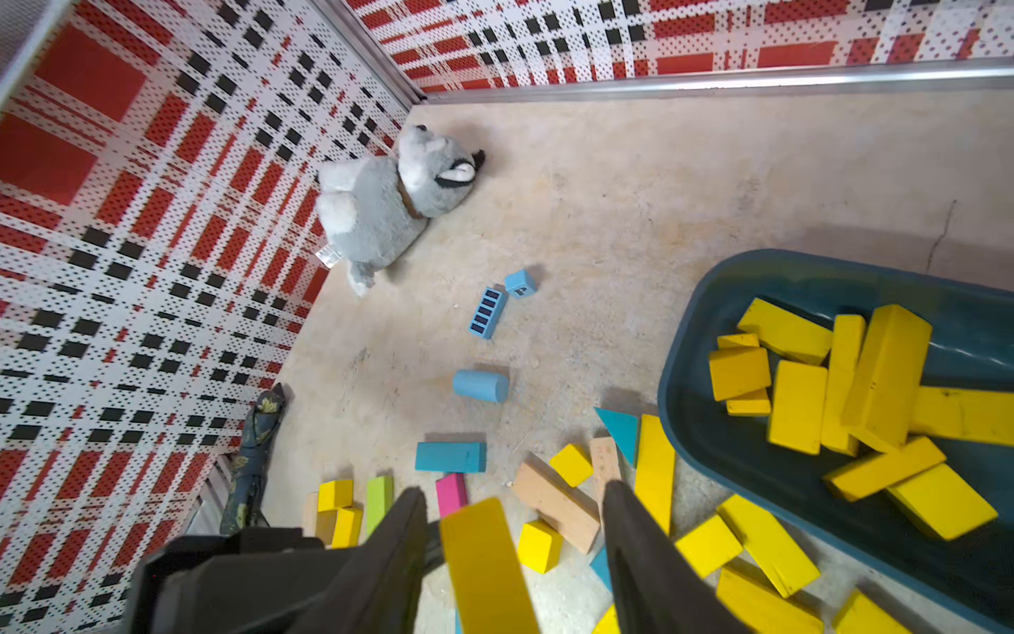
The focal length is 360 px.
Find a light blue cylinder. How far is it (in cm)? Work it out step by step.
Location: (484, 386)
Edge pixels: (453, 379), (508, 390)
Size in the image = sqrt((508 - 453)^2 + (390 - 379)^2) = 56 px
Actual size ≈ 6.5 cm
Depth = focal length * actual size / size in the image = 360 * 6.5 / 56 = 41.8 cm
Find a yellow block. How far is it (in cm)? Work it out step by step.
Location: (800, 339)
Edge pixels: (776, 353), (794, 314)
Size in the image = sqrt((794 - 776)^2 + (353 - 314)^2) = 43 px
Actual size ≈ 3.3 cm
Depth = focal length * actual size / size in the image = 360 * 3.3 / 43 = 27.6 cm
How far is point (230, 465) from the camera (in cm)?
62.4
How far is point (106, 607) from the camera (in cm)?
56.9
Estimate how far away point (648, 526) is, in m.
0.074
